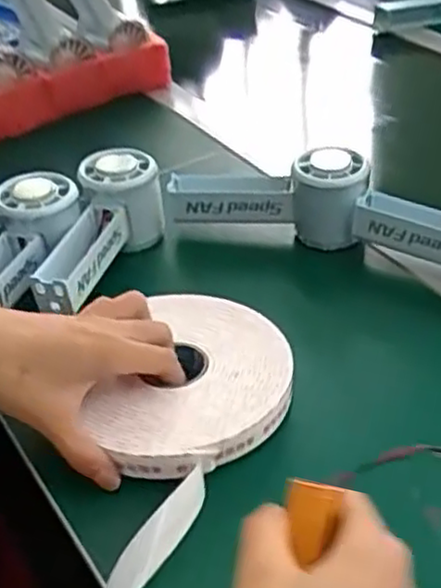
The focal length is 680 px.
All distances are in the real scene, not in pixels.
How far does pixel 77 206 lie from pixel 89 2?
316mm

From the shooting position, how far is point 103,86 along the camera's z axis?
748mm

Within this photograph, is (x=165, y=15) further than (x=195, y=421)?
Yes

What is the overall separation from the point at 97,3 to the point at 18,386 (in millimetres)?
511

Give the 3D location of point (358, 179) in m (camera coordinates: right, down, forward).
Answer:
(0.101, -0.081, 0.514)

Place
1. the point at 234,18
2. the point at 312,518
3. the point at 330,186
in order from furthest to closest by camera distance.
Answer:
the point at 234,18 > the point at 330,186 > the point at 312,518

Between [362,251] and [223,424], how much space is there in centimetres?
22.1

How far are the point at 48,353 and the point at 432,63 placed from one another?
0.682m

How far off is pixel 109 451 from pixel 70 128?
0.454 meters

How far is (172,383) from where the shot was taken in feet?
1.308

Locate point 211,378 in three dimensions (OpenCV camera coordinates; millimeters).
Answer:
(-5, 51, 402)

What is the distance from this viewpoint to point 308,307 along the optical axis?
484 mm

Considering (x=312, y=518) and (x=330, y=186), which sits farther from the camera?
(x=330, y=186)

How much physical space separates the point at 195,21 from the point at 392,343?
30.90 inches

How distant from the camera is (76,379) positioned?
1.186 ft

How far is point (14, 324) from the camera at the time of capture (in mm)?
359

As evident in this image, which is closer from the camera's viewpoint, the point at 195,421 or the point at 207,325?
the point at 195,421

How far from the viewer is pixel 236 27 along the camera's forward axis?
106.6 centimetres

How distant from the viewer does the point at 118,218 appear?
52.7 cm

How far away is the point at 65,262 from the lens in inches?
19.21

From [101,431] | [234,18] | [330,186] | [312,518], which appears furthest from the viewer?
[234,18]

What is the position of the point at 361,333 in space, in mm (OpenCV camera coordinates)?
(96, 28, 457)

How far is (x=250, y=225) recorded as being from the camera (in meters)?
0.556
